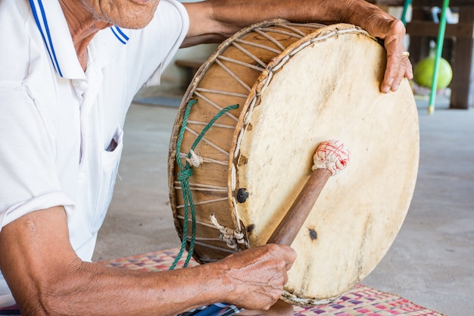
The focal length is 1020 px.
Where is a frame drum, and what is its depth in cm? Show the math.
Position in the image: (285, 145)
Edge pixels: (273, 22), (323, 301)
Span in pixels = sqrt((323 - 273)^2 + (301 - 22)^2) = 283 px
Real span: about 43.2 cm
Depth = focal length * real span / span in pixels = 1020 * 43.2 / 283 = 155.7 cm
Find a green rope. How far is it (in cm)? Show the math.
Position in the image: (185, 180)
Edge pixels: (183, 267), (195, 100)
Span in pixels = sqrt((195 - 183)^2 + (267 - 100)^2) = 167 px
Real span: about 25.1 cm
Depth = focal length * real span / span in pixels = 1020 * 25.1 / 167 = 153.3 cm
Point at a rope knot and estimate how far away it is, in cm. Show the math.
Position in the image: (229, 235)
Edge pixels: (210, 220), (248, 247)
Span in pixels = sqrt((248 - 210)^2 + (247 - 220)^2) = 47 px
Real span: about 6.8 cm
Depth = focal length * real span / span in pixels = 1020 * 6.8 / 47 = 147.6 cm
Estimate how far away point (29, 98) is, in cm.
126.4
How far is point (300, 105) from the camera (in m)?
1.526
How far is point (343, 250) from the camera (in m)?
1.621
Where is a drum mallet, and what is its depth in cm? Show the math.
Position in the image: (311, 189)
Edge pixels: (278, 243), (340, 142)
Span in pixels = sqrt((340 - 278)^2 + (243 - 142)^2) = 119 px
Real span: about 17.5 cm
Depth = focal length * real span / span in pixels = 1020 * 17.5 / 119 = 150.0 cm
